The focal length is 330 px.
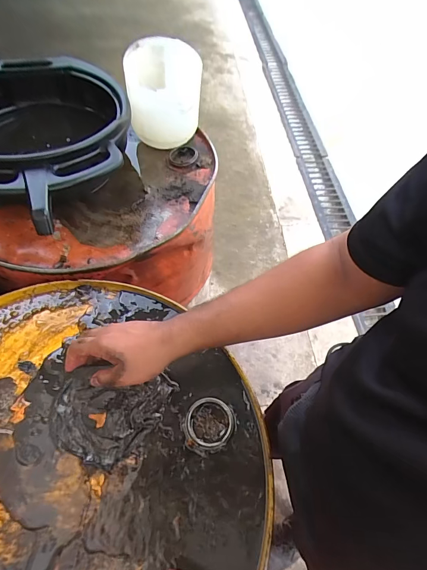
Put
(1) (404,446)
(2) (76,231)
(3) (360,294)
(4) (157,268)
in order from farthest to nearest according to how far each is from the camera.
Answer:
(4) (157,268) > (2) (76,231) > (3) (360,294) > (1) (404,446)

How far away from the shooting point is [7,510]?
0.421 meters

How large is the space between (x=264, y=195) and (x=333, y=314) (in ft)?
5.629

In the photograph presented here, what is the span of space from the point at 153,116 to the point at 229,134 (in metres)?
1.794

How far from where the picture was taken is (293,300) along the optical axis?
1.325 feet

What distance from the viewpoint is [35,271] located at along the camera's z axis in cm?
58.5

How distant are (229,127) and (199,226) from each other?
2.006 m

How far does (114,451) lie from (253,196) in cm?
176.9

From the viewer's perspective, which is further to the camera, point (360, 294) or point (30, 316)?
point (30, 316)

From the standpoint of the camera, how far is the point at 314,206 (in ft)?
6.789

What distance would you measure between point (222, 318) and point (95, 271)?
0.307 meters

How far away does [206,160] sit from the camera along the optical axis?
0.765 meters

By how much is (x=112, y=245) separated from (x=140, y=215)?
0.090 meters

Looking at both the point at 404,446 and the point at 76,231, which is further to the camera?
the point at 76,231

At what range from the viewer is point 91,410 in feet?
1.543

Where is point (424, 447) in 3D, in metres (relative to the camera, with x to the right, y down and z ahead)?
(0.145, 0.111, 0.229)

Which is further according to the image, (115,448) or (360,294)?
(115,448)

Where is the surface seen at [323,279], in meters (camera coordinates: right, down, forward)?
(0.128, -0.006, 0.390)

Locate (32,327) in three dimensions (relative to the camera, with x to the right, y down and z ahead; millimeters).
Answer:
(-297, 70, 549)

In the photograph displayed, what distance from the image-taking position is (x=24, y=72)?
29.67 inches

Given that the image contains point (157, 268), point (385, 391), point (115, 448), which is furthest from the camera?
point (157, 268)

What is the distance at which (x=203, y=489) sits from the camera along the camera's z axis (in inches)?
17.31

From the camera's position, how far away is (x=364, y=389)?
311 millimetres
